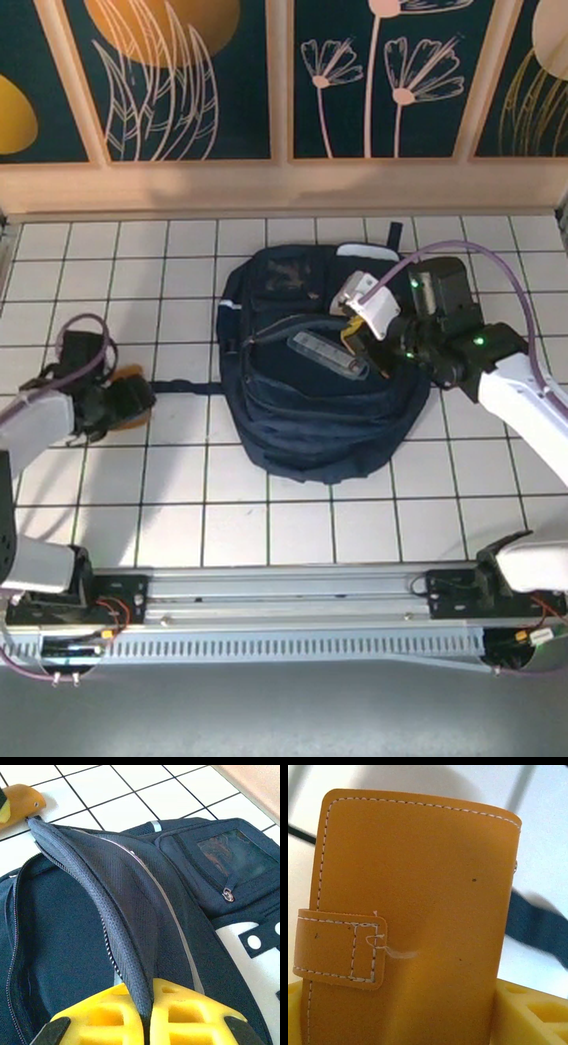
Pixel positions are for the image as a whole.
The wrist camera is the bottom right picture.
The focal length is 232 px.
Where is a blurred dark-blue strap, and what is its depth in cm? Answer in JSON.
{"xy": [542, 934], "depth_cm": 13.8}
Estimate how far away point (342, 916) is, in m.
0.070
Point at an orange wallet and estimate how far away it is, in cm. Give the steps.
Location: (408, 922)
Endpoints: (298, 911), (502, 938)
Size in pixels = sqrt((502 - 298)^2 + (938 - 911)^2) = 206 px
Real size ≈ 6.5 cm
Distance from the camera = focal length * real size / size in pixels = 232 * 6.5 / 206 = 7.3 cm
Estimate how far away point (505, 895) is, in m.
0.072
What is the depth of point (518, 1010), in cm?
6.7
